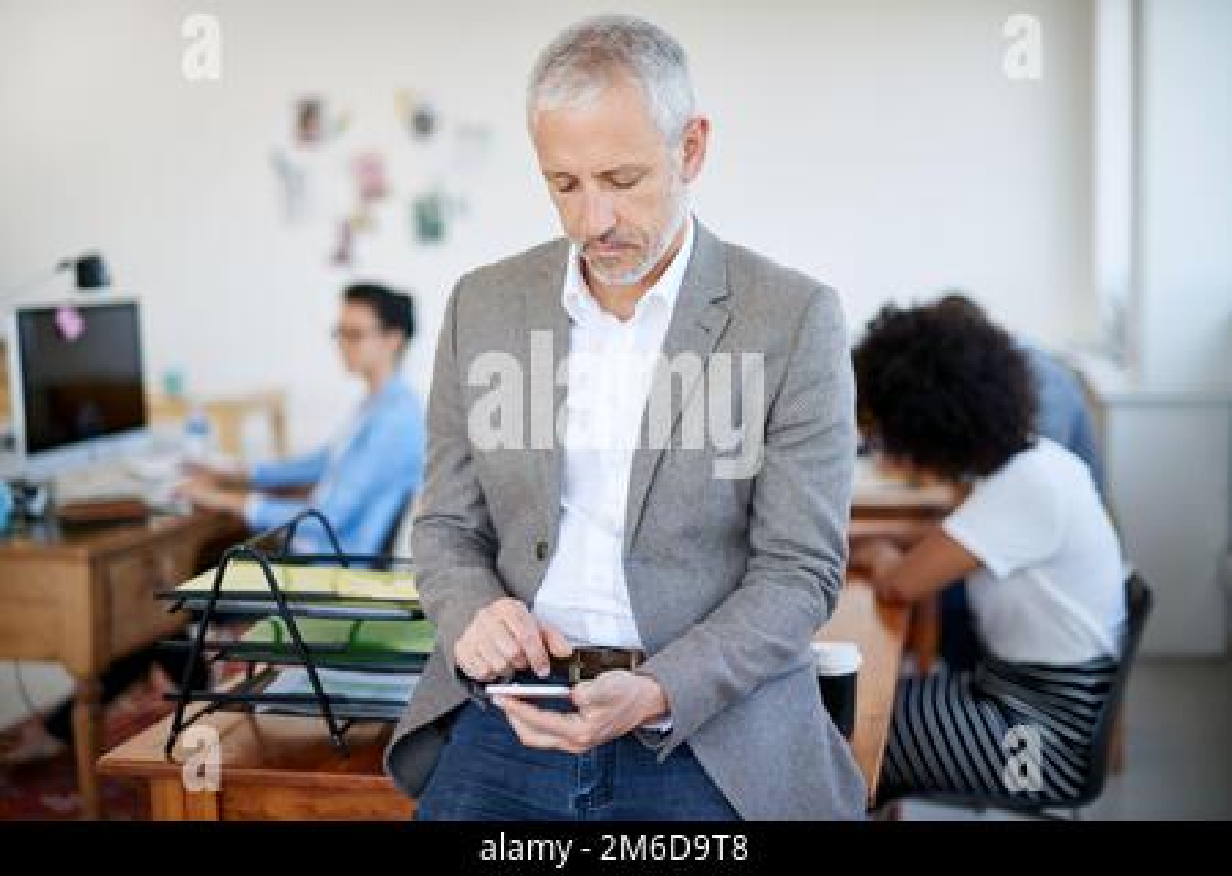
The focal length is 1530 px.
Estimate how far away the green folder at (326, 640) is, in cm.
156.6
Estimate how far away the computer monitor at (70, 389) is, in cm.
281.1
